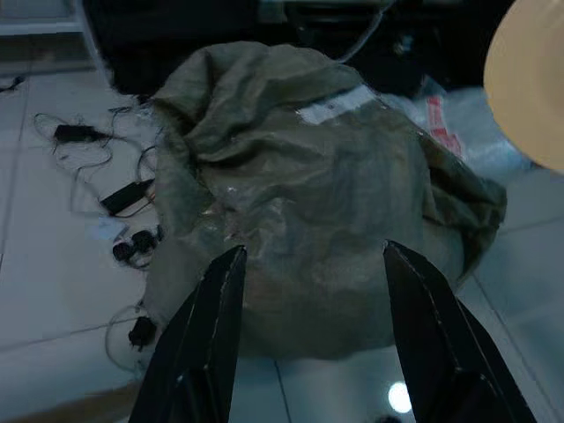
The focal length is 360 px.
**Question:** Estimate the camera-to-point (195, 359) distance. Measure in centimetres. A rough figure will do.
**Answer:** 7

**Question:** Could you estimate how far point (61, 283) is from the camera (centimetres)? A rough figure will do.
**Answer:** 86

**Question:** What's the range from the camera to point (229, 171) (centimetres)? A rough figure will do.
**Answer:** 55

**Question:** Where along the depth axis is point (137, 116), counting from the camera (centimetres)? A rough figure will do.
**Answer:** 113

